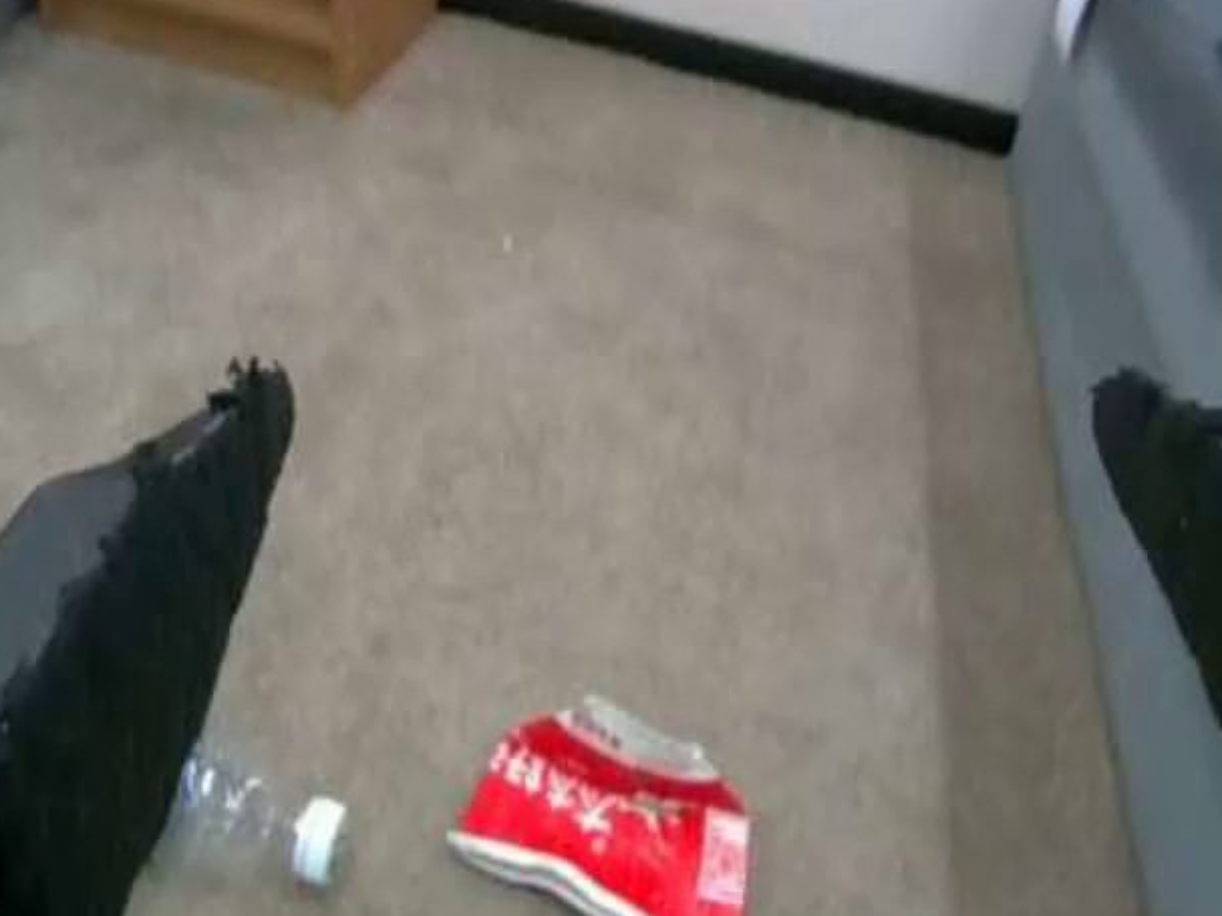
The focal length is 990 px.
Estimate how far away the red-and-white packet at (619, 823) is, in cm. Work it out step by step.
Real span ≈ 15.6 cm
Edges: (492, 756), (745, 890)
Apparent span = √((745 - 492)² + (890 - 756)²) = 286 px
Depth = focal length × real span / apparent span = 990 × 15.6 / 286 = 54.0 cm
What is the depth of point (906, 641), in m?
0.723
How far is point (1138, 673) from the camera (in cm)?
61.9
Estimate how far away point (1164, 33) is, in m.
0.743
